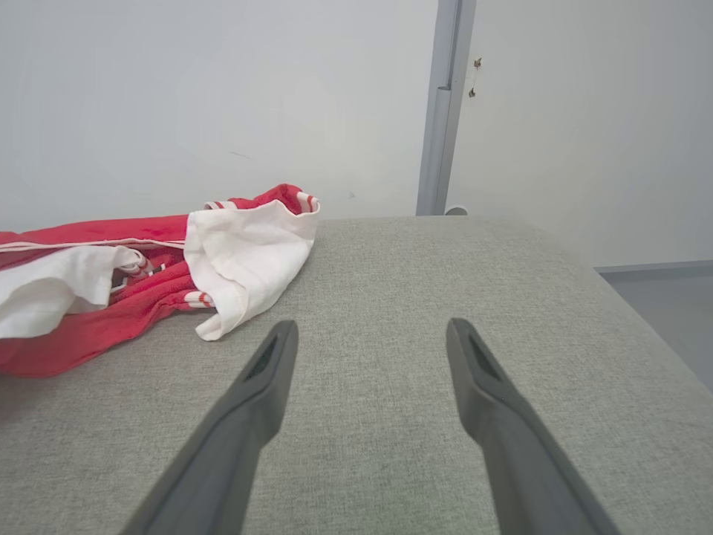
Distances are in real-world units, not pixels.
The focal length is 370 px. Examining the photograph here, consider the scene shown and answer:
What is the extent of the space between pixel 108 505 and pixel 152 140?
1.413 ft

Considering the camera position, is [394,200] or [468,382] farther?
[394,200]

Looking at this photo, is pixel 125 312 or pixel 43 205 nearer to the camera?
pixel 125 312

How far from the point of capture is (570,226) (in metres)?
0.729

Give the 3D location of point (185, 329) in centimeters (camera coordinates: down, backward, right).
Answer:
(4.2, -24.9, -11.5)

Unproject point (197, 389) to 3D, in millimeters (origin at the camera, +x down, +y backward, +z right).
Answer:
(70, -213, -91)

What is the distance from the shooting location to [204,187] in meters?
0.514

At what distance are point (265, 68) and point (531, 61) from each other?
0.385m

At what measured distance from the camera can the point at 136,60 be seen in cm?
41.6

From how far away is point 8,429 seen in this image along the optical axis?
0.191 m

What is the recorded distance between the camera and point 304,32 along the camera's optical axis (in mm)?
430

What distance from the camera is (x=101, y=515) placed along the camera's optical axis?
163 mm

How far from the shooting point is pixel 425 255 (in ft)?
1.111

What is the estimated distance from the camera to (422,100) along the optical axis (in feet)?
1.631

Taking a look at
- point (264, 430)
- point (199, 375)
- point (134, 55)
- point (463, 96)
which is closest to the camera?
point (264, 430)

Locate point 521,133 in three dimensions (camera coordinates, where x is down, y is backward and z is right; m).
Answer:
(-0.220, -0.598, 0.270)

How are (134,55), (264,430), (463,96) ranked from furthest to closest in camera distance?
(463,96) > (134,55) > (264,430)

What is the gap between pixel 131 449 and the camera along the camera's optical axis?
0.185 m

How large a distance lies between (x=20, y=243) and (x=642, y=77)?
0.819 meters

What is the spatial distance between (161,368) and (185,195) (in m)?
0.354

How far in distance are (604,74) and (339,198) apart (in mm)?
464

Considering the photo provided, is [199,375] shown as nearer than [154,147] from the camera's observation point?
Yes

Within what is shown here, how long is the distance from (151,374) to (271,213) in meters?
0.133
